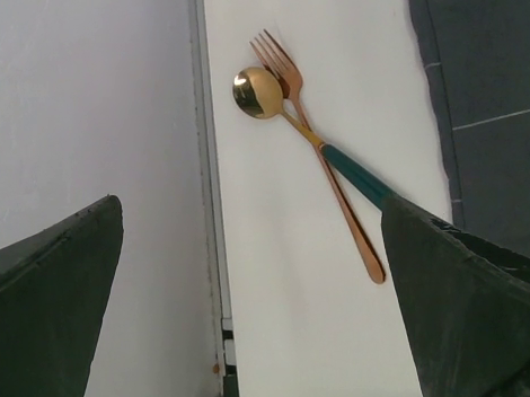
To bring the copper fork at x=282, y=67 to the metal rail at x=202, y=106, is the motion to the right or to the left in the image?
left
If the copper fork at x=282, y=67 marks the destination, how far should the gold spoon at x=258, y=93 travel left/right, up/down and forward/back as the camera sees it? In inches, please. Use signs: + is right and down and forward.
(+0.8, -0.9, +0.4)
moving the gripper 6.4 inches forward: do the fingertips end up past the metal rail at x=202, y=106?
no
